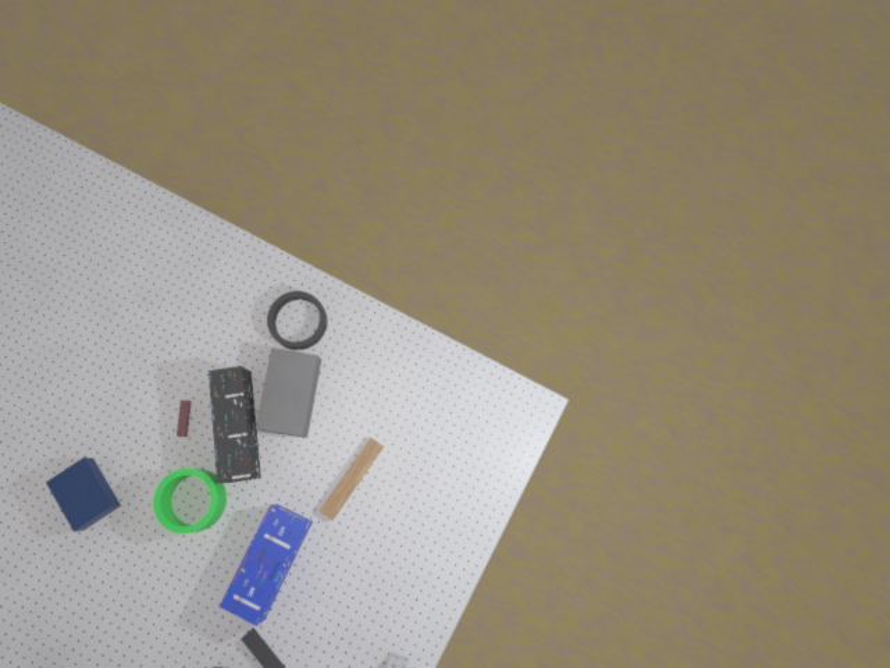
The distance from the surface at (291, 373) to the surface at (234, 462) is 15.9 centimeters.
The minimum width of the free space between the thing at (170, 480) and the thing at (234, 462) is 0.8 centimeters.
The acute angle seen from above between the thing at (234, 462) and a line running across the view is 82°.
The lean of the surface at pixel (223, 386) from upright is 90°.
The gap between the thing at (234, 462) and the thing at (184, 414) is 4.9 centimeters.
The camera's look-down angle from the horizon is 78°.
